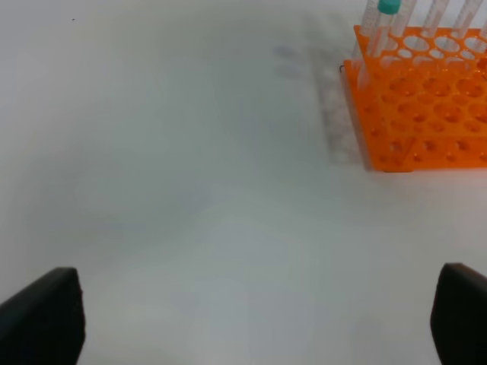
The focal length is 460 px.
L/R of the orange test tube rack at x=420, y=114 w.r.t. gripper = right
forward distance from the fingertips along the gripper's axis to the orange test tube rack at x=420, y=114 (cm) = 31.6
